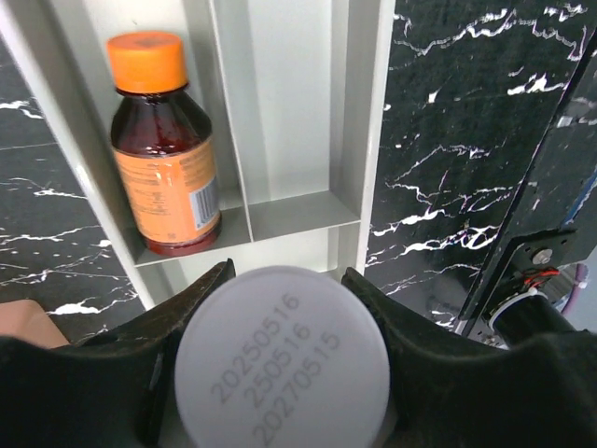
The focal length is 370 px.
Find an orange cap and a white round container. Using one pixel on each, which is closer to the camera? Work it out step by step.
Orange cap: at (145, 58), depth ≈ 13.5 cm
White round container: at (283, 366), depth ≈ 7.1 cm
Comparison: 7.1 < 13.5
Closer to the camera: white round container
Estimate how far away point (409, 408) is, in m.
0.063
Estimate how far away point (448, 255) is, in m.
0.322
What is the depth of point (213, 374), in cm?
7.0
